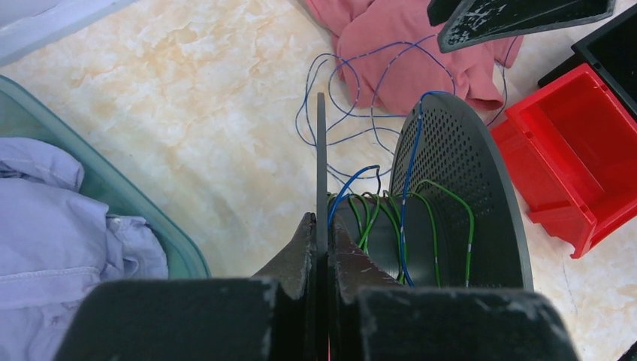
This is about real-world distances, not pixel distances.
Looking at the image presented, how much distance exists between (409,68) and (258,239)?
0.26 metres

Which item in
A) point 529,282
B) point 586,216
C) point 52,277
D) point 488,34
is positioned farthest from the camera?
point 586,216

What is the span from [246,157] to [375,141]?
0.16 meters

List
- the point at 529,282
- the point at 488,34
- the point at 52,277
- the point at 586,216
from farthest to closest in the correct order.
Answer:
the point at 586,216 > the point at 52,277 > the point at 488,34 > the point at 529,282

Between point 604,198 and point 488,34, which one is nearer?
point 488,34

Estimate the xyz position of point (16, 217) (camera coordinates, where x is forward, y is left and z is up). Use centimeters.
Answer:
(28.1, 27.0, -3.3)

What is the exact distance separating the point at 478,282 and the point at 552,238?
0.34m

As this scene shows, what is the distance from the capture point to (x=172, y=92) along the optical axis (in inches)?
15.87

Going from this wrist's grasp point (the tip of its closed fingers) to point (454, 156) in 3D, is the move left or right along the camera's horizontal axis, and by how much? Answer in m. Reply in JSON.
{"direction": "right", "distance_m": 0.062}

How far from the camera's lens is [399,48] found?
37.2 cm

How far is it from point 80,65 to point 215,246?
0.951ft

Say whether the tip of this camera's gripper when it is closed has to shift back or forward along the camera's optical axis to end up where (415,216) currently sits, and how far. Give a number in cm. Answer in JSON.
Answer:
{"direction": "forward", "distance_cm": 1.8}

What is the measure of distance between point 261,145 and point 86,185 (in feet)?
0.64

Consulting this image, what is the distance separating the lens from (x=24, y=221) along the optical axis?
0.923 ft

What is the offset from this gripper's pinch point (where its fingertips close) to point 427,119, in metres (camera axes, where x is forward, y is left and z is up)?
(0.035, -0.059, 0.054)

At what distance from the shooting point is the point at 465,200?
14.2cm

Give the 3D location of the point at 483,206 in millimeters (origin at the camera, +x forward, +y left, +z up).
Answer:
(127, -63, -10)

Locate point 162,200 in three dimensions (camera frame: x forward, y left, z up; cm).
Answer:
(37.1, 18.5, -2.3)

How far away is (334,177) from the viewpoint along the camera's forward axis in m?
0.39

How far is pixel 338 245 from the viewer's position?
0.10 m

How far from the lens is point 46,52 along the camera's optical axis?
405 mm

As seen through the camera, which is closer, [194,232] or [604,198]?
[194,232]

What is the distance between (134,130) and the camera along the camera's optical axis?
0.39 meters

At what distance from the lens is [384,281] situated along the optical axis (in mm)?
76

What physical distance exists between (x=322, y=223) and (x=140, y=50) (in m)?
0.43

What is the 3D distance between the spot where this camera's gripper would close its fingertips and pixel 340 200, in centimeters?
2.7

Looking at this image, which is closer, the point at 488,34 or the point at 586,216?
the point at 488,34
